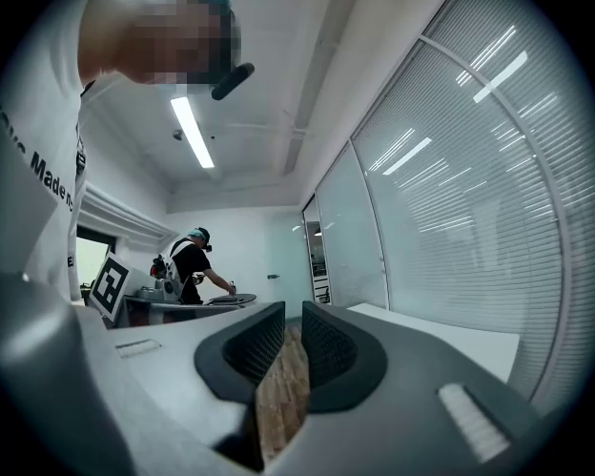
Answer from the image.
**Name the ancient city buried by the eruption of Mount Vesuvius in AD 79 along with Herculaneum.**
The city was Pompeii.

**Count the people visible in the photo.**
There are two people.

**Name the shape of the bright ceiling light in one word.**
Rectangular

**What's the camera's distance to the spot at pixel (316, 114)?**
about 206 cm

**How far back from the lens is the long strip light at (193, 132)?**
about 135 cm

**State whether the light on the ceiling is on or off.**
Switched on

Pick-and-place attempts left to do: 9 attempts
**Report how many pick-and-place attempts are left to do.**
9 attempts

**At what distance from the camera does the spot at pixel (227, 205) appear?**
about 322 cm

